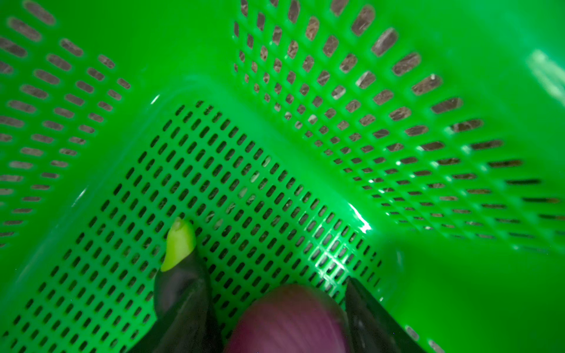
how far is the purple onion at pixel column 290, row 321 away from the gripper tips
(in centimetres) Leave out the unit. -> 1.4
